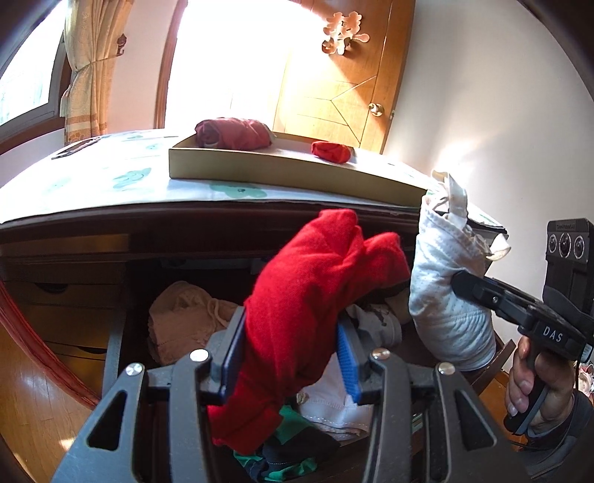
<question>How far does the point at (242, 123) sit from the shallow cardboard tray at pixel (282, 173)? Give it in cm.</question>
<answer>It comes to 17.5 centimetres.</answer>
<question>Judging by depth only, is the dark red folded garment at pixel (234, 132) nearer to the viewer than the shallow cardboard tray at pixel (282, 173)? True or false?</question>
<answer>false</answer>
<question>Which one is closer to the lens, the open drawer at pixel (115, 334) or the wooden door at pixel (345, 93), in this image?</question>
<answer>The open drawer is the nearer one.</answer>
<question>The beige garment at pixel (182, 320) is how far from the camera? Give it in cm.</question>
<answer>The beige garment at pixel (182, 320) sits about 18.6 centimetres away.</answer>
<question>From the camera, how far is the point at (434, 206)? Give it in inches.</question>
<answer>Approximately 6.3 inches.</answer>
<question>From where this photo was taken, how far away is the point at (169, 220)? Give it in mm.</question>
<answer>148 millimetres.</answer>
